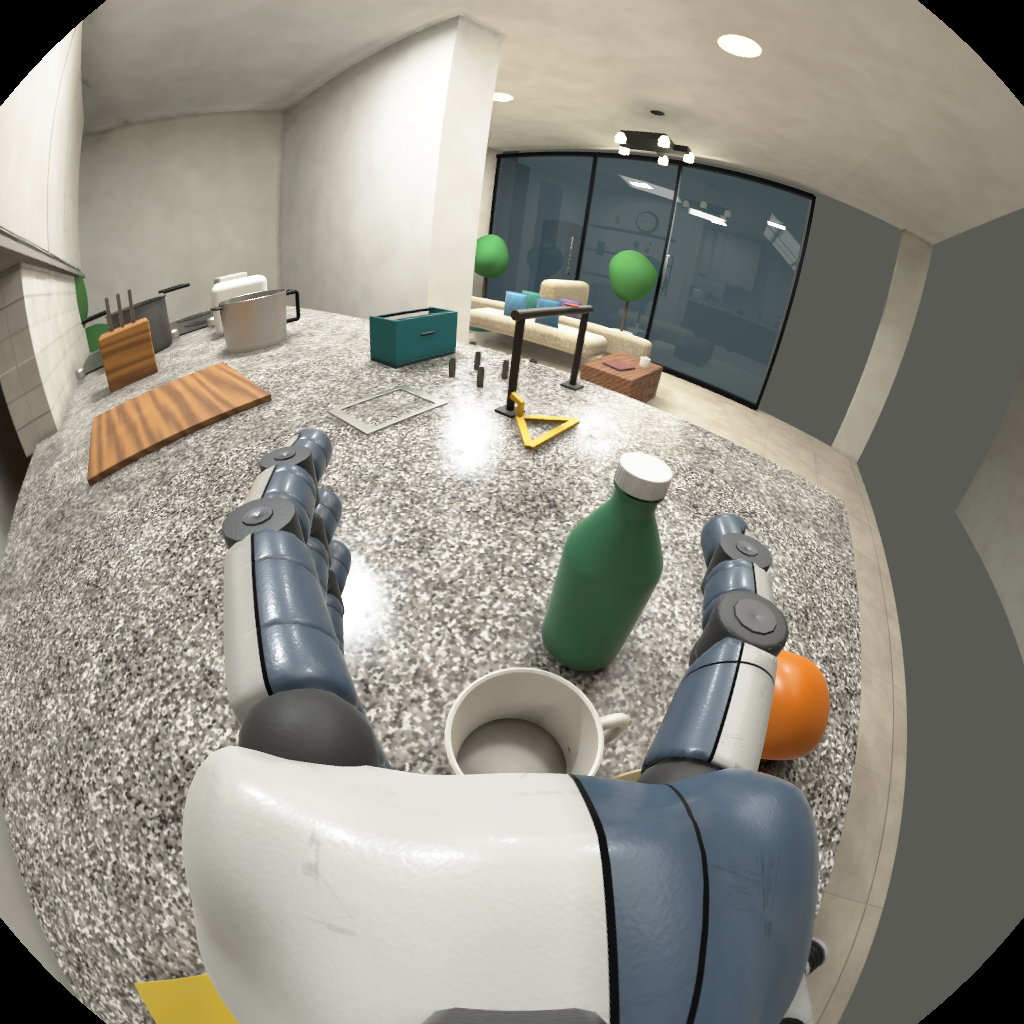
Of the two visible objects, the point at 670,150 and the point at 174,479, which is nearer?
the point at 174,479

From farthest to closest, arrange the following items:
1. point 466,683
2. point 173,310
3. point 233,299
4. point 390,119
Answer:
1. point 173,310
2. point 390,119
3. point 233,299
4. point 466,683

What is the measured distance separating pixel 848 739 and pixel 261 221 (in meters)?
5.060

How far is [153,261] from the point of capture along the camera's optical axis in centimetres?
201.9

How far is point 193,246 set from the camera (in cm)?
227.8

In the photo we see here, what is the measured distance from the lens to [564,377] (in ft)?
3.583

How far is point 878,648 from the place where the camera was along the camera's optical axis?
4.745ft

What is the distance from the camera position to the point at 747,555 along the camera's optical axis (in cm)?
10.7

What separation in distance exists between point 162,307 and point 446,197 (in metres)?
1.747

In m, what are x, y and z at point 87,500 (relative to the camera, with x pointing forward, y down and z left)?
(0.455, -0.023, 0.848)

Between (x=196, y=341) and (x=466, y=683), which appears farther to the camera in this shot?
(x=196, y=341)

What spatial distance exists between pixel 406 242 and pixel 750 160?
3890mm

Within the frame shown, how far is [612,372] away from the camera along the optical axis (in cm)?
314.8

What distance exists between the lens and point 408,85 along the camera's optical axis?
140.8 centimetres

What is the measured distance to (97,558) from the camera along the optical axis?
368 mm

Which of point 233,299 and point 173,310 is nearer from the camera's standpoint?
point 233,299

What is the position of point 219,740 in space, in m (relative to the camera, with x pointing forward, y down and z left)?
(0.254, 0.215, 0.275)

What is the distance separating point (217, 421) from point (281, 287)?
391.9 cm

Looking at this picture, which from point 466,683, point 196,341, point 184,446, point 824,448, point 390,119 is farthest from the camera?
point 824,448

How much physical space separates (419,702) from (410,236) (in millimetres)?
2678

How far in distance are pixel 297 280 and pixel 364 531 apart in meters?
3.991

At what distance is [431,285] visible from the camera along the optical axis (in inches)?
86.43

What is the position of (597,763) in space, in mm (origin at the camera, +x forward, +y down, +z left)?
(218, 165, -56)
